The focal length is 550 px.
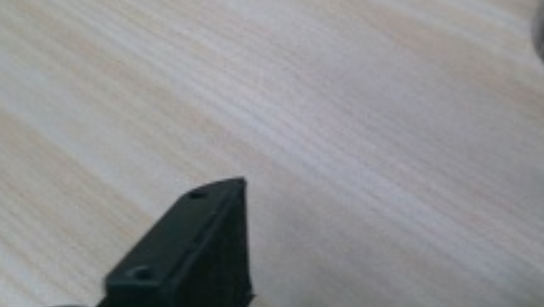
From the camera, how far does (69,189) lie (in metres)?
0.14

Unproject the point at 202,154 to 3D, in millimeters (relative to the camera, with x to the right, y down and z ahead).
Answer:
(-16, 0, 138)

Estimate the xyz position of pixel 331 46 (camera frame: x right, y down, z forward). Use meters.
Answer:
(0.016, -0.029, 0.148)

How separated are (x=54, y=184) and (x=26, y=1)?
63 millimetres

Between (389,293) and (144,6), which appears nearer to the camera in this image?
(389,293)

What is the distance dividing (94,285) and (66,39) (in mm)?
73

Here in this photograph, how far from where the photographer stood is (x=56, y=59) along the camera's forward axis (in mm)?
161

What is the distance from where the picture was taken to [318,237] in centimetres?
12.3

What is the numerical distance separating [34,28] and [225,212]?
0.362 ft

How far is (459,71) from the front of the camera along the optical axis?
137mm

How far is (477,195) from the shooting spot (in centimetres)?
12.1

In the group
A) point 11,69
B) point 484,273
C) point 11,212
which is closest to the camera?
point 484,273

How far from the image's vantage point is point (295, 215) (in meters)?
0.13

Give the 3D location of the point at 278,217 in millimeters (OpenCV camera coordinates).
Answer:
(2, 15, 127)

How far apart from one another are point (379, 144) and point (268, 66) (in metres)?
0.04

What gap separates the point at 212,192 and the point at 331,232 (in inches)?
1.63

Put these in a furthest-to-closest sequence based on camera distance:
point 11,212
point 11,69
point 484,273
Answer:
point 11,69
point 11,212
point 484,273

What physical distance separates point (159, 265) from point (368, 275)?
6.0 cm

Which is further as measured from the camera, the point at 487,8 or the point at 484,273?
the point at 487,8

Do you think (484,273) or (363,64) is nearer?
(484,273)

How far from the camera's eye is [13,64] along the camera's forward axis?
16.2 cm

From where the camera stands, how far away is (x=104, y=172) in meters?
0.14

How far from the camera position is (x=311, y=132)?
0.14 m
